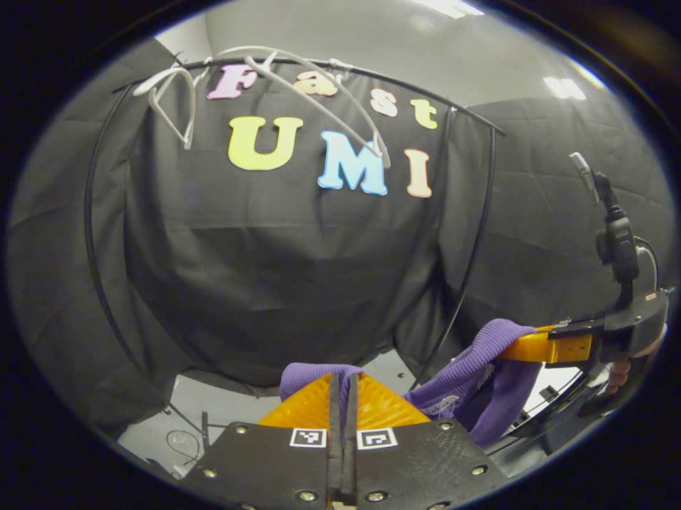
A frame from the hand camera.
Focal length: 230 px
[request] distance camera point (285, 314)
1) 93.5 cm 2) 166.4 cm
[reply] 1
[request] What depth would a depth sensor at the camera report for point (261, 338)?
1) 55.5 cm 2) 90.9 cm
[reply] 2
[request] Tell me the distance between point (238, 152) and point (235, 103).
1) 17.2 cm 2) 32.7 cm 3) 9.0 cm 4) 4.7 cm
[reply] 2
[request] I'm trying to tell which is farther from the camera, point (395, 224) or point (238, 152).
1) point (238, 152) 2) point (395, 224)
[reply] 2
[request] depth of point (513, 168)
1) 19.9 cm 2) 31.6 cm 3) 50.2 cm 4) 79.7 cm
[reply] 4
[request] Point (335, 168) closer than 220 cm to the lens?
1) Yes 2) No
[reply] 1
[request] Looking at this photo, what's the depth of point (235, 103)?
1) 25.6 cm 2) 15.0 cm 3) 74.9 cm 4) 43.8 cm
[reply] 3
